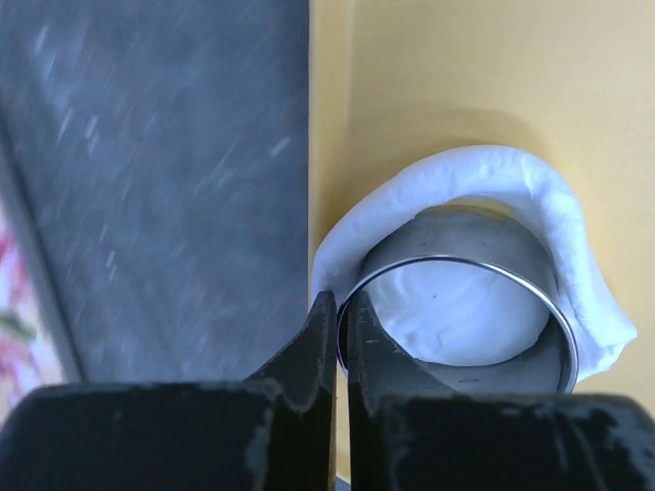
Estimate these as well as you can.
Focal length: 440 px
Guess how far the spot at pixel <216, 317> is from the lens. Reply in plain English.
From the lens, the spot at pixel <216, 317> is about 20.0 cm away.
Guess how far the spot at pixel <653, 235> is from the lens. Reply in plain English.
From the lens, the spot at pixel <653, 235> is about 12.6 cm away.
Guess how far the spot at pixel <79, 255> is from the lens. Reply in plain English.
From the lens, the spot at pixel <79, 255> is about 20.5 cm away.
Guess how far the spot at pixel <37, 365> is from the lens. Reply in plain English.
From the lens, the spot at pixel <37, 365> is about 25.6 cm away.
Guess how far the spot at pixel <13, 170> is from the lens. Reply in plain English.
From the lens, the spot at pixel <13, 170> is about 18.9 cm away.
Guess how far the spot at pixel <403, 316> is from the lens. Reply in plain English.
From the lens, the spot at pixel <403, 316> is about 15.7 cm away.
